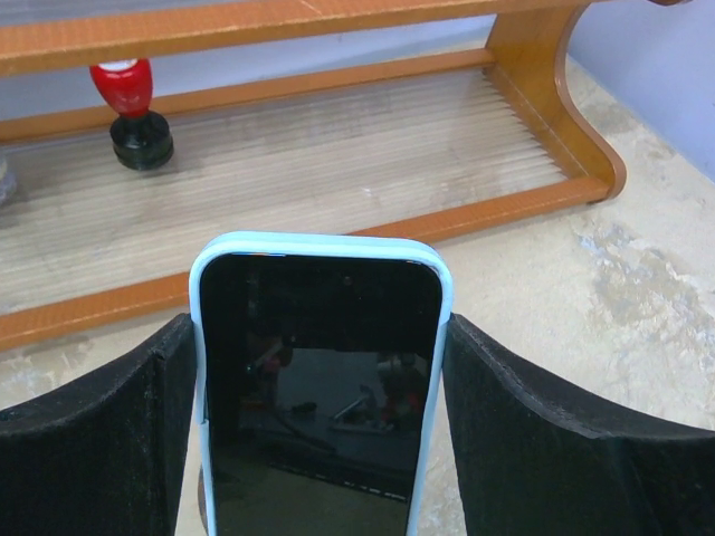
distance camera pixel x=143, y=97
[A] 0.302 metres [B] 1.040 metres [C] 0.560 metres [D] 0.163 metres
A
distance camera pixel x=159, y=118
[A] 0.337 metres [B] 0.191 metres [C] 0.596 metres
A
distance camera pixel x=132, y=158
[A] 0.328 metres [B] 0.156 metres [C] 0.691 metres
A
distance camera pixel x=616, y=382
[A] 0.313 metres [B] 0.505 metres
A
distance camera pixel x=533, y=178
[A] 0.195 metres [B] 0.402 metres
B
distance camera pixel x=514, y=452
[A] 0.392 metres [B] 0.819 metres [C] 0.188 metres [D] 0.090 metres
D
